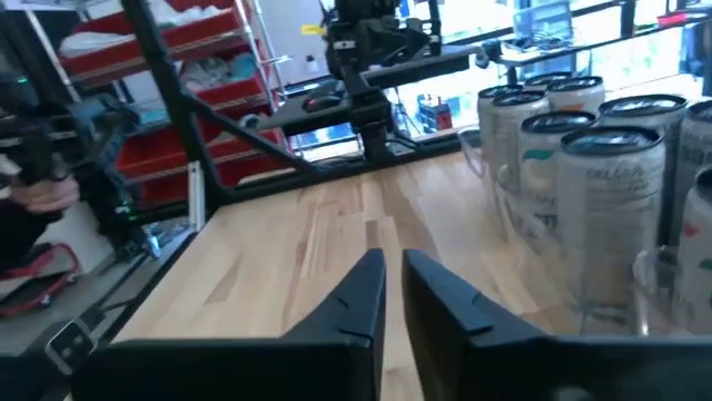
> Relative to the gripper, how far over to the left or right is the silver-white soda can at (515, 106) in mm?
right 139
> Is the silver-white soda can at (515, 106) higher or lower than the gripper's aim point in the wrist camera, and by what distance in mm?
up 17
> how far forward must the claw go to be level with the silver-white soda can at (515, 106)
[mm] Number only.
273
